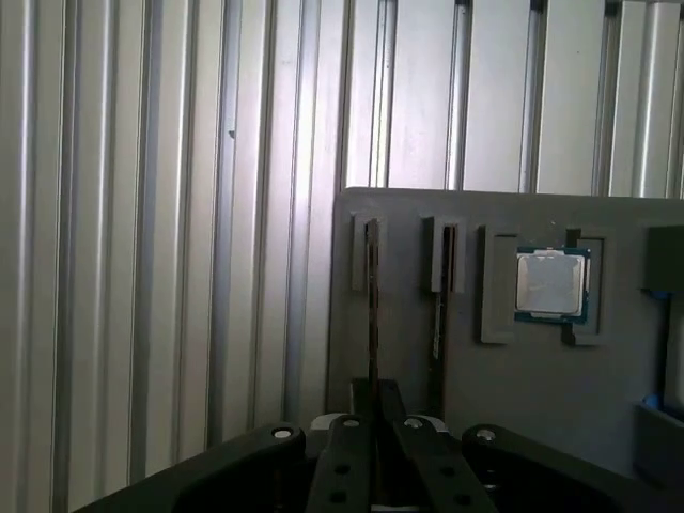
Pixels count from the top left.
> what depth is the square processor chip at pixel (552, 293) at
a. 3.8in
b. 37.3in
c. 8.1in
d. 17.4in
c
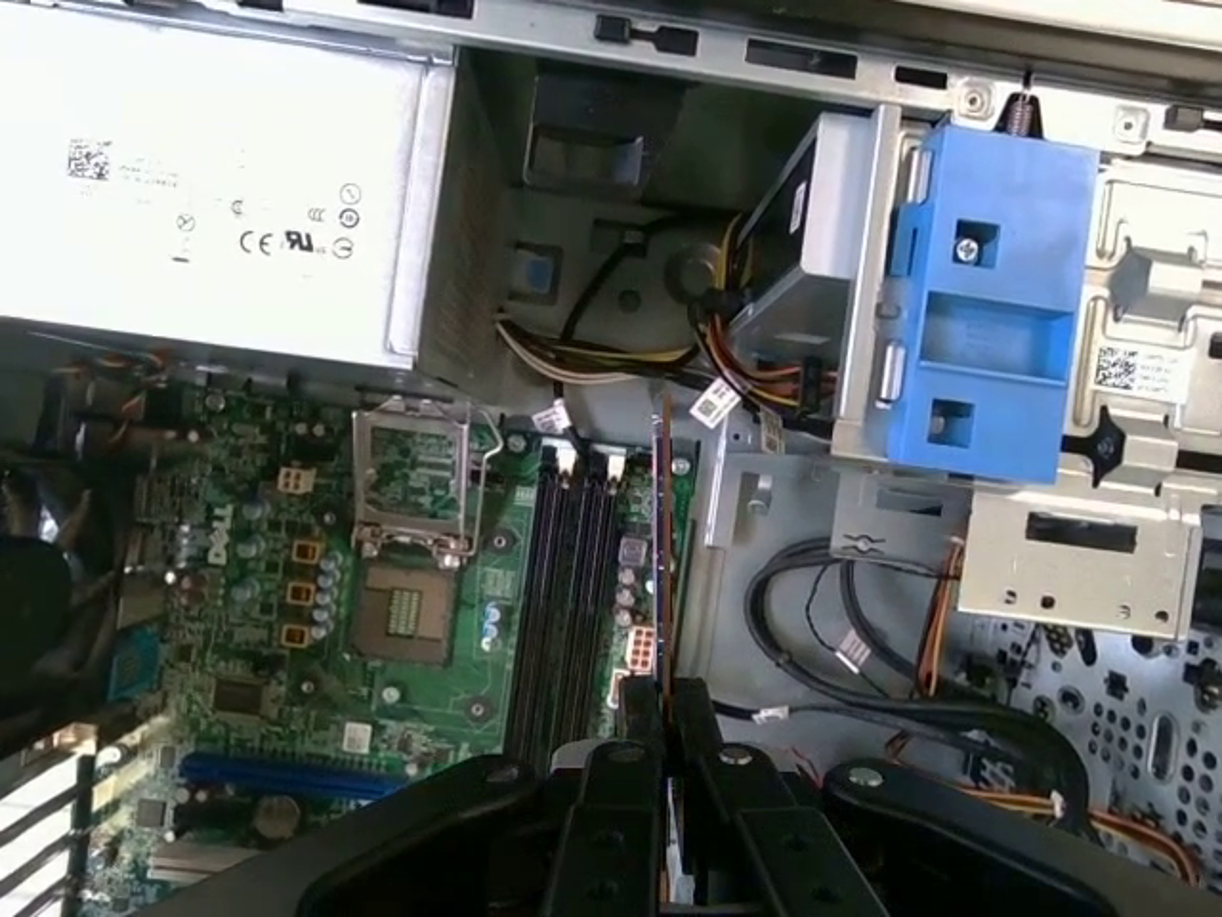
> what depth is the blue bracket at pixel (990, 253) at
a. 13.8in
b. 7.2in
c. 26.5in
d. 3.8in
b
